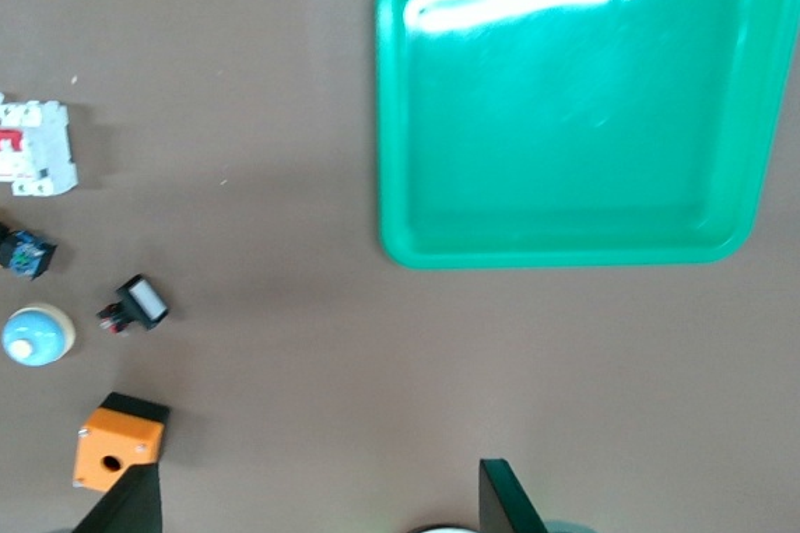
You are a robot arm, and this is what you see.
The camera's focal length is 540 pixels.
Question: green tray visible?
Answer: yes

